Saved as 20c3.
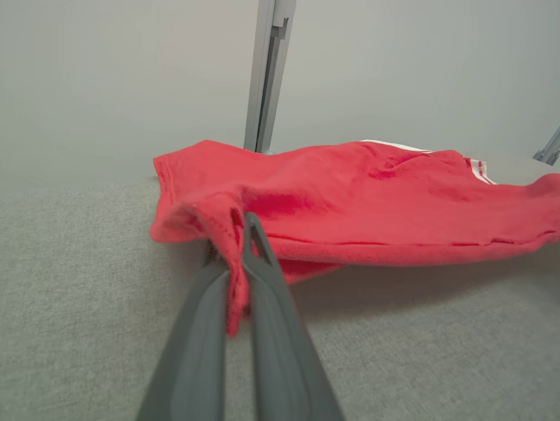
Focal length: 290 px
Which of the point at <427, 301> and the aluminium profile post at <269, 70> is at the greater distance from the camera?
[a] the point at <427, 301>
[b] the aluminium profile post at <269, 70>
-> [b]
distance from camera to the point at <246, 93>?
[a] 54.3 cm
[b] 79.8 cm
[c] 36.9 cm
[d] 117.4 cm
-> [a]
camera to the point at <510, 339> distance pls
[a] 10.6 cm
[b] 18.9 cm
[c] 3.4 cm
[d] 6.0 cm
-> [b]
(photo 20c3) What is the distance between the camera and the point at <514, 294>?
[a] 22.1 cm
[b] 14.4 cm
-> [a]
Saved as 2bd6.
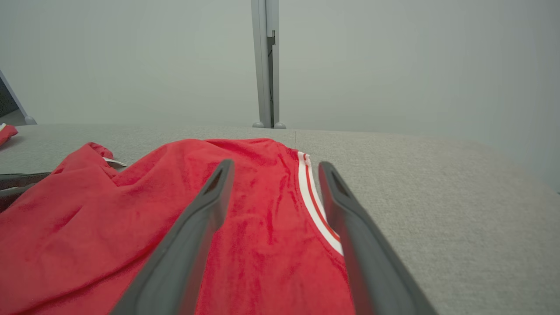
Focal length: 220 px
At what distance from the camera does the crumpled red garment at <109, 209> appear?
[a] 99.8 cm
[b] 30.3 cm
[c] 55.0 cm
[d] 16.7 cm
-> [d]
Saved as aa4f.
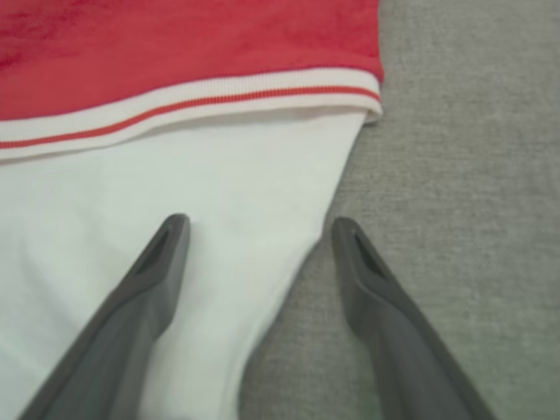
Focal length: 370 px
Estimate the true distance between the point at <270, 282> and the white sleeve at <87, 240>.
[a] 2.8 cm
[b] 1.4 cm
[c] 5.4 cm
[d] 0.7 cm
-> [c]
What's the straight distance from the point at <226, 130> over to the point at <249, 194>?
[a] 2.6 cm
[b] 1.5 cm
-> [a]
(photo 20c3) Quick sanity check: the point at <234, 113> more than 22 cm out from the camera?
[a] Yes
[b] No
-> [a]
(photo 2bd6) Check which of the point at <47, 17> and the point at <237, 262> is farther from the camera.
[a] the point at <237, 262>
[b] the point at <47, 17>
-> [b]
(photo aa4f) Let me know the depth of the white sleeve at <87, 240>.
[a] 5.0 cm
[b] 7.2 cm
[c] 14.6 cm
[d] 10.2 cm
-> [d]
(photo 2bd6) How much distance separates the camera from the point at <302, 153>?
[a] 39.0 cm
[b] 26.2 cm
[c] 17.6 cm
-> [b]
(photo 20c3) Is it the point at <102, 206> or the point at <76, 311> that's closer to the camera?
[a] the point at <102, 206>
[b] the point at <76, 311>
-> [b]
